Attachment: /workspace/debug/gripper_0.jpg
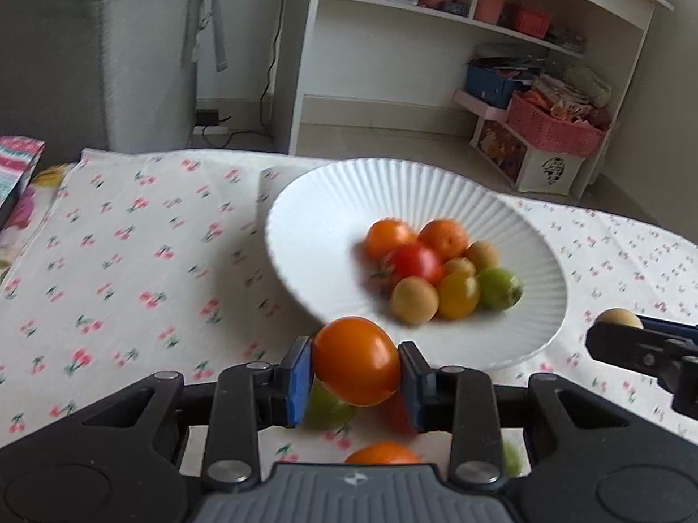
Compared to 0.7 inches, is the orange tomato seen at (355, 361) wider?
Yes.

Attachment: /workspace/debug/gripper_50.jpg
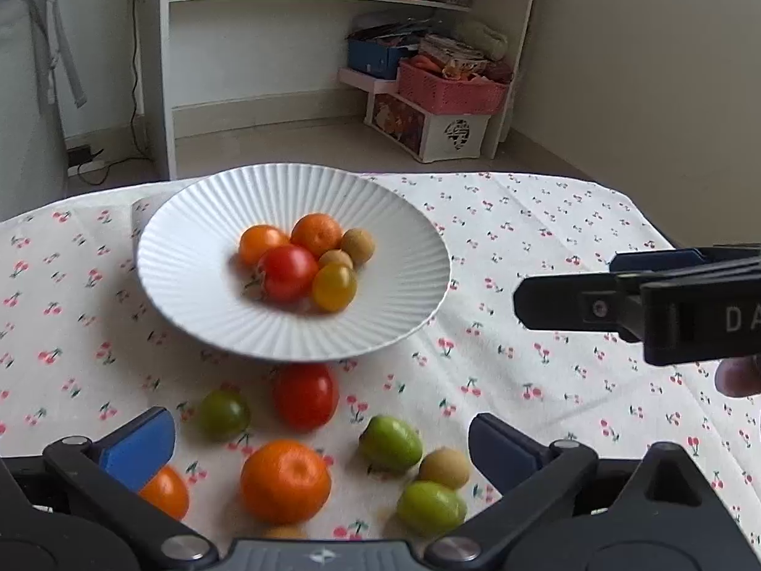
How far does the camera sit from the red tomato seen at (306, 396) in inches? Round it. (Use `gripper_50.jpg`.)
Looking through the camera, the red tomato seen at (306, 396) is about 9 inches away.

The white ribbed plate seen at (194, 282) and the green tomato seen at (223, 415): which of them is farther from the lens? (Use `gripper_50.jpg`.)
Between the green tomato seen at (223, 415) and the white ribbed plate seen at (194, 282), the one that lies farther from the camera is the white ribbed plate.

